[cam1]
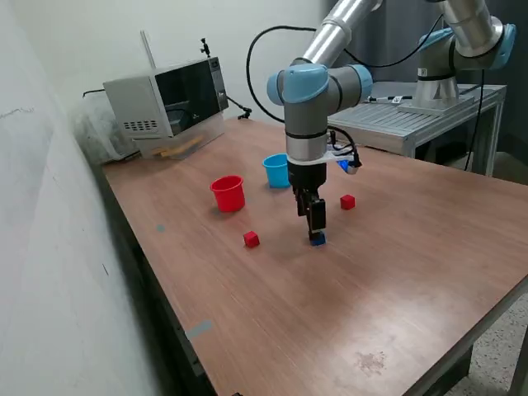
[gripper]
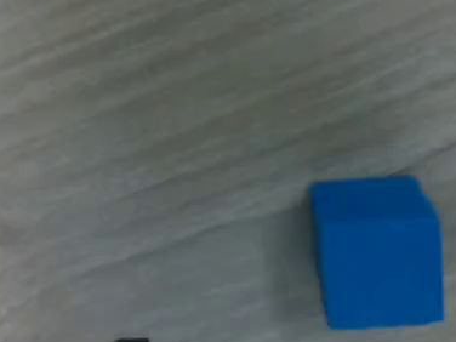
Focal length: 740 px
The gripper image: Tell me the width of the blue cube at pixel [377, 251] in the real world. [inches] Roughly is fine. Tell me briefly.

About 1 in across.

